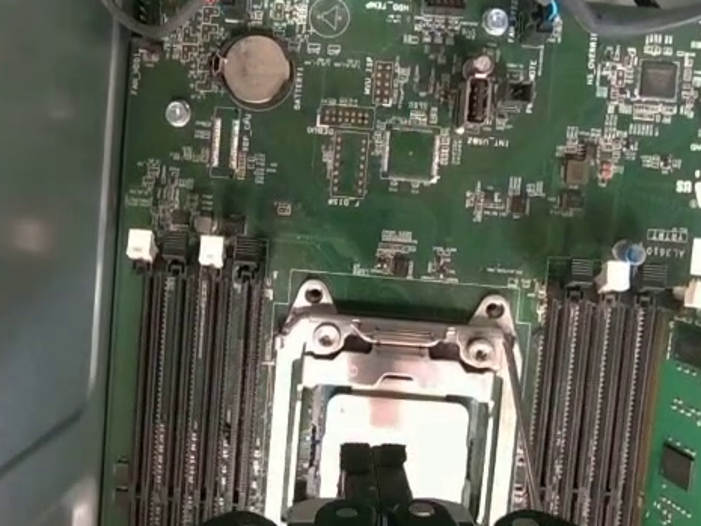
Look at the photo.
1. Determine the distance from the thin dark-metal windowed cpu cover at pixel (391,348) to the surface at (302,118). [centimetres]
around 7.5 cm
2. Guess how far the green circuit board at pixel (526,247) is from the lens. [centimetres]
around 18.6 cm
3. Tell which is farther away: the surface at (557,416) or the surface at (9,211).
the surface at (557,416)
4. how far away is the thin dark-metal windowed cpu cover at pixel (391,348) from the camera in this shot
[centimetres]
around 18.2 cm
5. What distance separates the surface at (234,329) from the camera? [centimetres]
around 18.5 cm
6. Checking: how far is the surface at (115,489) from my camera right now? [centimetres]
around 19.1 cm
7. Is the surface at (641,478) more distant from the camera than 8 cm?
yes
